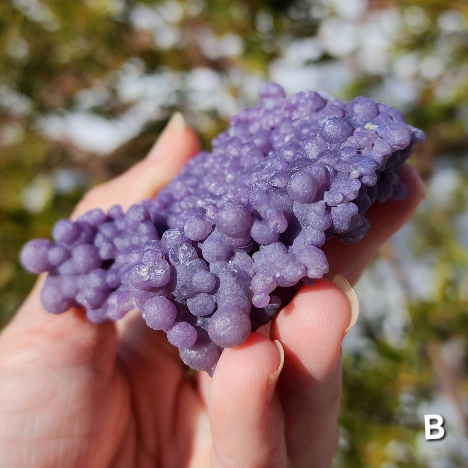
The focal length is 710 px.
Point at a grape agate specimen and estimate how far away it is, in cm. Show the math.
Pixel: (231, 223)
Edges: (54, 313), (414, 128)
Apparent size = sqrt((414 - 54)**2 + (313 - 128)**2) = 405 px
Real size ~ 8.3 cm
Distance from the camera = focal length * real size / apparent size = 710 * 8.3 / 405 = 14.6 cm
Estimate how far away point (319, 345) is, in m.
0.147
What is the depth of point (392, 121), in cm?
15.1
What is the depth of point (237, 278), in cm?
14.2
